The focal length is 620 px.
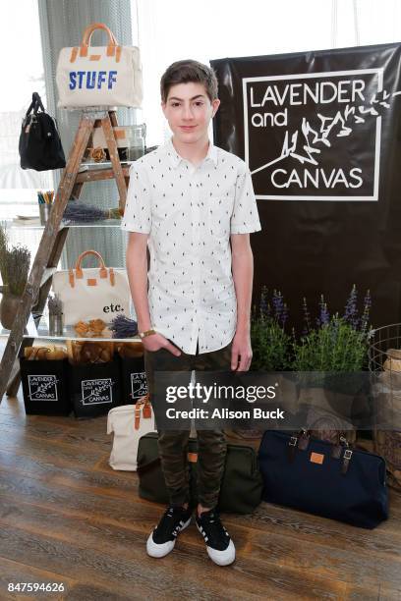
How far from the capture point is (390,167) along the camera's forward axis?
8.77ft

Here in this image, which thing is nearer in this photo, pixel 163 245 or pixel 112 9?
pixel 163 245

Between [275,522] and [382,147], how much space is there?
1610 mm

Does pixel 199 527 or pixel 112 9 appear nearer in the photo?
pixel 199 527

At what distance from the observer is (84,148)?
2797 mm

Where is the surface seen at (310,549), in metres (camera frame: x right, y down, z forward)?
(0.38, 0.85, 2.12)

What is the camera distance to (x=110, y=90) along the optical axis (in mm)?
2613

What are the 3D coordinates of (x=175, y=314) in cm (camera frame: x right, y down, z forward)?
(-8, 4, 188)

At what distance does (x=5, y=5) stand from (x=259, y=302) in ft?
8.16

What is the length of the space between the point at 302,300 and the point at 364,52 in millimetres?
1129

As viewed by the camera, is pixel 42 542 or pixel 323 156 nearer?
pixel 42 542

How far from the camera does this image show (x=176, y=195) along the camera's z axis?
1.79m

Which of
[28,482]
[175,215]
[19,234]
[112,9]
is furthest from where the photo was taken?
[19,234]

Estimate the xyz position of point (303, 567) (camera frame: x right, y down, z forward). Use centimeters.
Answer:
(34, 88, 204)

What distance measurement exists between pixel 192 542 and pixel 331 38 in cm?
247

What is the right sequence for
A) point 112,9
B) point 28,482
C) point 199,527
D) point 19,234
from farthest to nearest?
1. point 19,234
2. point 112,9
3. point 28,482
4. point 199,527

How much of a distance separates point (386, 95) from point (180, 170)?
1270mm

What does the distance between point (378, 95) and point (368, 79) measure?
0.08 m

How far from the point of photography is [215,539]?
6.80 feet

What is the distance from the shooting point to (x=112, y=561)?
2.08 m

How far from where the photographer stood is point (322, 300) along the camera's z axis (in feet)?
9.62

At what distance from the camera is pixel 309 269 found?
2938 mm

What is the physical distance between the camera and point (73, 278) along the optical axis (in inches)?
114
